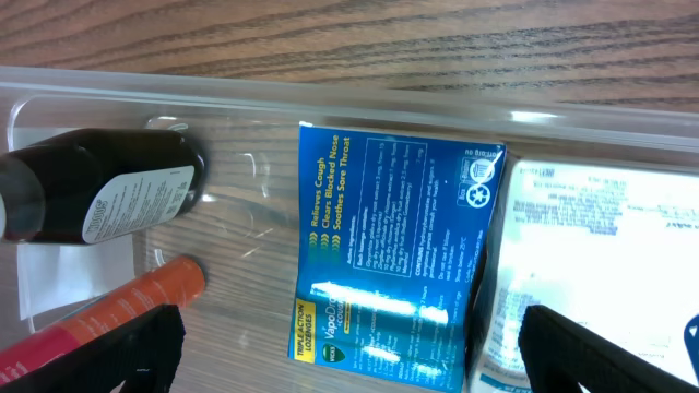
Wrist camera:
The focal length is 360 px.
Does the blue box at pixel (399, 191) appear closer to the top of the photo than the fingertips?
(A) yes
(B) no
A
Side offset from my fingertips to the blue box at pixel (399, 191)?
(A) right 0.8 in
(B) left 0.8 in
A
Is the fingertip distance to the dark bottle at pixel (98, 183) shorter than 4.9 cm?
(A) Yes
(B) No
B
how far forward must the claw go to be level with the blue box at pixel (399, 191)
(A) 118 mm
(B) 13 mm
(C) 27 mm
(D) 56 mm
D
